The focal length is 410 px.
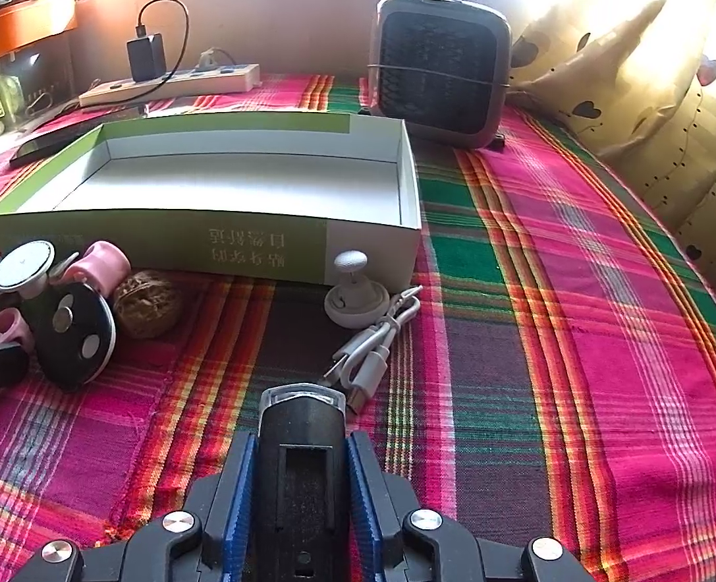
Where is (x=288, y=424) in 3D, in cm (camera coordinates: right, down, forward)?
(-1.9, 3.7, 10.8)

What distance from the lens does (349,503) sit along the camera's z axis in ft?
0.319

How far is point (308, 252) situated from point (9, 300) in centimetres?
14.2

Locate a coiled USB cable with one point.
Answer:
[368, 377]

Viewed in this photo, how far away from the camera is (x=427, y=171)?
11.52 inches

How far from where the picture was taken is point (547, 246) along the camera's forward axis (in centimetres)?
23.4

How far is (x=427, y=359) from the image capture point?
15.9 cm

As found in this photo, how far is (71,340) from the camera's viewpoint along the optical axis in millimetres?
126

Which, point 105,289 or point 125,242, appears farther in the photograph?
point 125,242

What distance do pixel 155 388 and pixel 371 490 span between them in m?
0.094

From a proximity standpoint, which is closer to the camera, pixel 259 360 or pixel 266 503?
pixel 266 503

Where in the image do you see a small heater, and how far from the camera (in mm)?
(440, 70), 295 mm

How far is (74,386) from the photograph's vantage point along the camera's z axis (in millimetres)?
125

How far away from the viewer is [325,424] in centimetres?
11.0

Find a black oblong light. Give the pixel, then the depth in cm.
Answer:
(300, 494), 9.5 cm

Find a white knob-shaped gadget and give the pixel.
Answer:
(354, 296)

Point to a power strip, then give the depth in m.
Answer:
(173, 82), 0.439 m

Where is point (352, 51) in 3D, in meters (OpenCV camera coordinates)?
(0.005, -0.370, 0.547)

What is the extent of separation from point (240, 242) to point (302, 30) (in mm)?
529

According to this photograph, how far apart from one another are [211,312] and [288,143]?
0.165 metres

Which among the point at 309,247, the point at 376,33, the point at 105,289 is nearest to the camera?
the point at 105,289

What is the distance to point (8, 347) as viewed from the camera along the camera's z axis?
11.7cm
